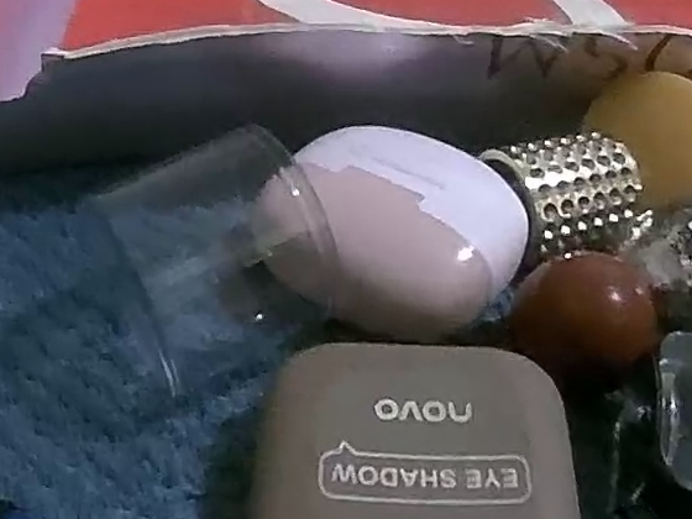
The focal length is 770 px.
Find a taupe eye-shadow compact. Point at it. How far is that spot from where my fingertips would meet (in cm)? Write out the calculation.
Where the fingertips would meet: pixel (309, 504), depth ≈ 13.1 cm
Taupe eye-shadow compact: pixel (417, 494), depth ≈ 10.4 cm
Forward = object depth - fingertip depth = 10.4 - 13.1 = -2.7 cm
Right of the fingertips ≈ 1.5 cm
Down from the fingertips ≈ -0.8 cm
Straight-line distance = √(forward² + right² + down²) = √((-2.7)² + 1.5² + (-0.8)²) = 3.2 cm
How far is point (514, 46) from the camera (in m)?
0.158
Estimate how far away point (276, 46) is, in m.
0.153
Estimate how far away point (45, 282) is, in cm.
15.8
